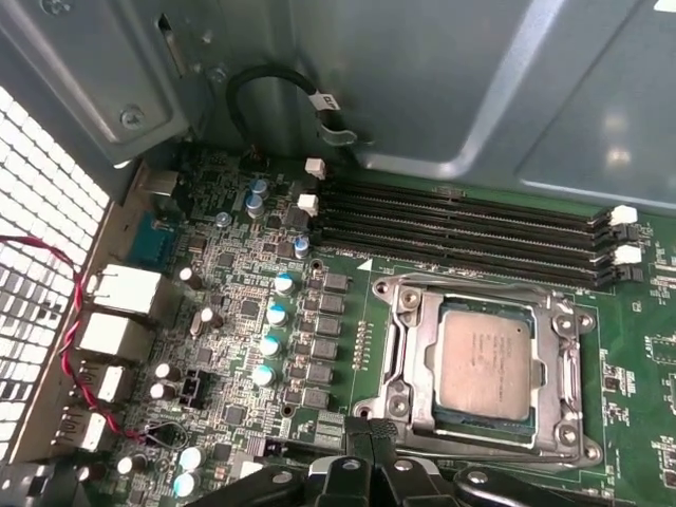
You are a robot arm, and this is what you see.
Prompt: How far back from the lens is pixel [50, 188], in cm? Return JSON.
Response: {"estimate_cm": 13.6}

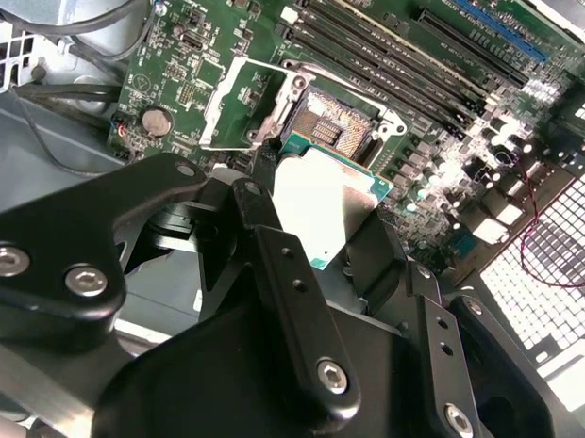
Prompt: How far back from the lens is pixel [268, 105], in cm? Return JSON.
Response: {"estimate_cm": 26.7}

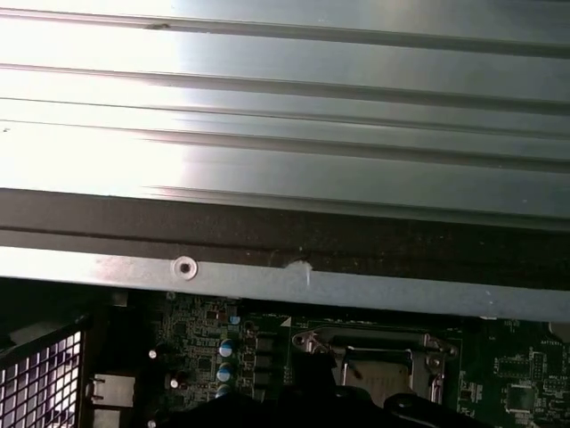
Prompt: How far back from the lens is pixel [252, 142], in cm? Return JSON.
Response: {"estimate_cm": 24.2}

